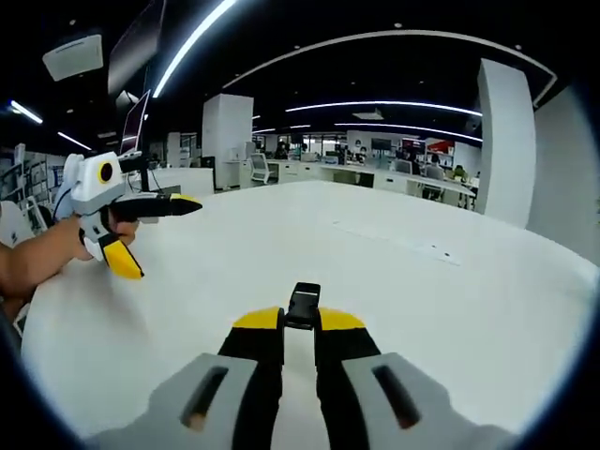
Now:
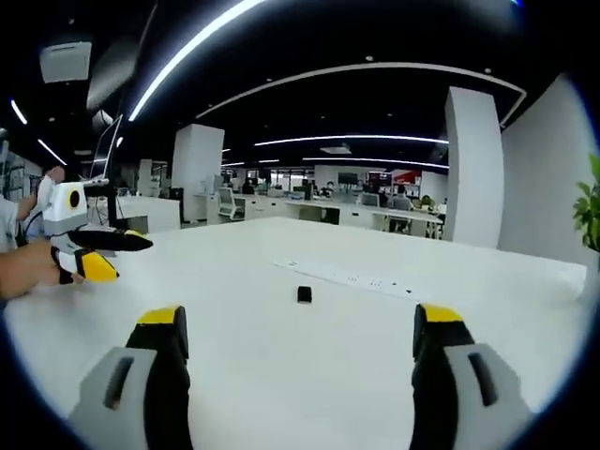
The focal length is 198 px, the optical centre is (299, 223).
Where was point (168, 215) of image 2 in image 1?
[201, 183]
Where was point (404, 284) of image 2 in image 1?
[443, 247]
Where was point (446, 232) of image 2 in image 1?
[478, 205]
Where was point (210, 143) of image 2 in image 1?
[239, 112]
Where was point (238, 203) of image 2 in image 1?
[271, 168]
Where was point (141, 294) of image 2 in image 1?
[185, 255]
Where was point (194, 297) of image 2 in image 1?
[242, 254]
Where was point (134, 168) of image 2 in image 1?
[162, 142]
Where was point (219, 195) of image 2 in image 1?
[252, 161]
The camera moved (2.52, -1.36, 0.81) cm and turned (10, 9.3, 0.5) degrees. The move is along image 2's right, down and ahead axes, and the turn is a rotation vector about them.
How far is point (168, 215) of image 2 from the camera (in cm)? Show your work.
Same point in image 1: (201, 183)
Lens distortion: too large to triangulate
Depth by eye ~ 177.1 cm
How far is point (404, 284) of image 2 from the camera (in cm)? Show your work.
Same point in image 1: (443, 247)
Lens distortion: too large to triangulate
Depth by eye ~ 32.4 cm
